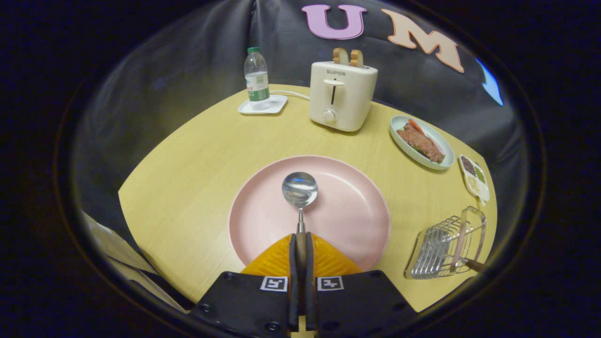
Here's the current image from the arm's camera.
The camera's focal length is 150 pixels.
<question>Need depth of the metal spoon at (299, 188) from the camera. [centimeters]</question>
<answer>Approximately 19.1 cm.</answer>
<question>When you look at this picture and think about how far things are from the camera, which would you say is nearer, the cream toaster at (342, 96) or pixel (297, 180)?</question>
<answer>Pixel (297, 180) is the nearer one.</answer>
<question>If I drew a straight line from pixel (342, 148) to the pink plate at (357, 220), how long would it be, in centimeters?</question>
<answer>Close to 17.0 cm.</answer>
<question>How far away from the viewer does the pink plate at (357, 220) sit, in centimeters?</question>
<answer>About 19.1 cm from the camera.</answer>
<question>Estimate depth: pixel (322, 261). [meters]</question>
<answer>Looks like 0.092 m.</answer>
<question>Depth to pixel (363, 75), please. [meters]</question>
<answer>Somewhere near 0.205 m.</answer>
